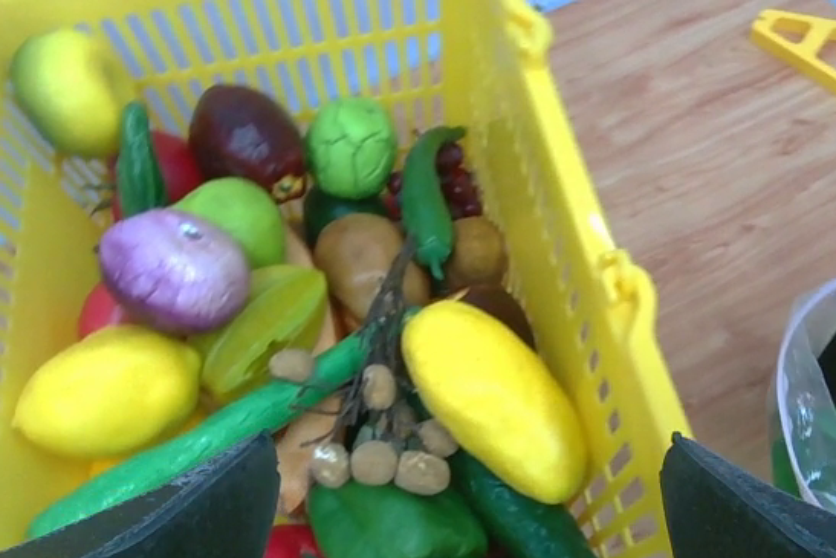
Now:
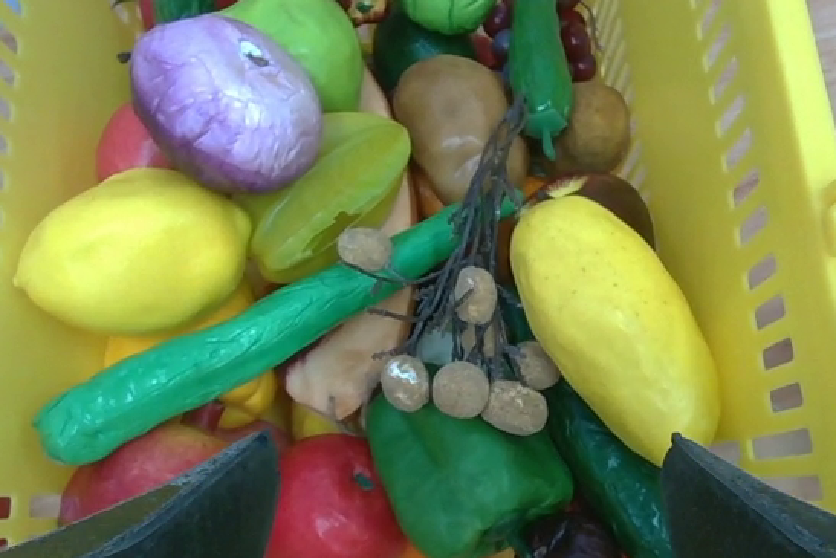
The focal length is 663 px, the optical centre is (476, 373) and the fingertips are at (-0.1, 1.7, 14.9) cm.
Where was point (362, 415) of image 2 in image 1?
[306, 504]
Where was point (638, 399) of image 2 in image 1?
[515, 448]
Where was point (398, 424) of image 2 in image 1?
[331, 502]
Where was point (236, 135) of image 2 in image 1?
[178, 290]
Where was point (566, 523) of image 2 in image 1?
out of view
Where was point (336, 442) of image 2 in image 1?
[287, 531]
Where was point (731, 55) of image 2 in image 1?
[539, 182]
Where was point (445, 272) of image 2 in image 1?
[357, 375]
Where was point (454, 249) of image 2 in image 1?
[364, 357]
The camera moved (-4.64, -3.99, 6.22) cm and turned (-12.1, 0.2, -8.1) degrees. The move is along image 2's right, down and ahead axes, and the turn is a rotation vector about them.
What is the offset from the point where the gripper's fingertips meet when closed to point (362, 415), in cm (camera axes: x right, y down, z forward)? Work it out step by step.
Match in image 1: (306, 504)
Lens distortion: small
Corrected for the turn = (306, 504) rotated by (12.1, -0.2, 8.1) degrees = (299, 338)
Disparity in y = 338 - 415 = -77 px
Pixels from centre = 338 - 373 = -35 px
Depth = (focal length * move down - pixels from centre * move ahead) / disparity = (663 * (-3.99) - (-35) * 6.22) / (-77) = (-2645.37 - (-217.7)) / (-77) = -2427.67 / (-77) = 31.5 cm
Right of the camera = (x - centre x) * depth / focal length = (362 - 476) * 31.5 / 663 = -5.4 cm
Down from the camera = (y - centre y) * depth / focal length = (415 - 373) * 31.5 / 663 = 2.0 cm
Offset = (right, down, depth) - fingertips = (-5.4, 2.0, 31.5) - (-0.1, 1.7, 14.9) = (-5.3, 0.3, 16.6) cm
Is that point where the fingertips would close? no
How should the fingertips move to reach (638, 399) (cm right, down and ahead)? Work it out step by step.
Match in image 1: (515, 448)
Lens distortion: small
Corrected for the turn = (515, 448) rotated by (12.1, -0.2, 8.1) degrees = (512, 313)
Disparity in x = 512 - 638 = -126 px
Pixels from centre = 512 - 476 = 36 px
Depth = (focal length * move right - pixels from centre * move ahead) / disparity = (663 * (-4.64) - 36 * 6.22) / (-126) = (-3076.32 - 223.92) / (-126) = -3300.24 / (-126) = 26.2 cm
Right of the camera = (x - centre x) * depth / focal length = (638 - 476) * 26.2 / 663 = 6.4 cm
Down from the camera = (y - centre y) * depth / focal length = (399 - 373) * 26.2 / 663 = 1.0 cm
Offset = (right, down, depth) - fingertips = (6.4, 1.0, 26.2) - (-0.1, 1.7, 14.9) = (6.5, -0.7, 11.3) cm
Is that point where the fingertips would close? no
